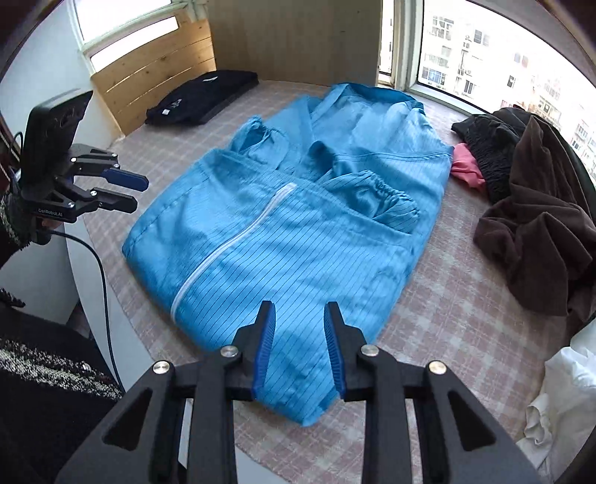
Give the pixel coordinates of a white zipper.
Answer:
[215, 255]

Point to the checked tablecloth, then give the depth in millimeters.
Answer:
(447, 328), 175 millimeters

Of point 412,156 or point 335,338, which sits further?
point 412,156

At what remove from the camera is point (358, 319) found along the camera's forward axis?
0.160 m

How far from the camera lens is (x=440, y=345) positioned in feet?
0.551

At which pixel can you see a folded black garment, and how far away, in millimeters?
(201,97), 411 millimeters

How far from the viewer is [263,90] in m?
0.457

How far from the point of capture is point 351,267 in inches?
7.20

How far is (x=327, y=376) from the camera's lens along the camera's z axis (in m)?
0.139

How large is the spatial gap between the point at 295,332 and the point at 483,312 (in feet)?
0.632

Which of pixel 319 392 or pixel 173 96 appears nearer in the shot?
pixel 319 392

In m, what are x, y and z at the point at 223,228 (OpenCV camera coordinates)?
(-0.072, -0.019, 0.211)

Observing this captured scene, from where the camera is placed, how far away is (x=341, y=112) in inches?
13.38

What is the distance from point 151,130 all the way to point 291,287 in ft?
1.927

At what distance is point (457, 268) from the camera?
0.661ft

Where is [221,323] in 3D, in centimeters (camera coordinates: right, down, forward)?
(-6.0, 5.8, 16.4)

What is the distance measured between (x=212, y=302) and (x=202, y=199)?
12.7cm

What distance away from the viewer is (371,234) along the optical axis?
0.197 meters

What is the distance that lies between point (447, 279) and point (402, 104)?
0.319 meters

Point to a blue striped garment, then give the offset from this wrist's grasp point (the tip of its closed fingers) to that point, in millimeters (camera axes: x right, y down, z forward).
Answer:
[298,231], offset (-1, -52, 74)

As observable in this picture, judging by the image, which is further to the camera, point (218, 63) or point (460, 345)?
point (218, 63)
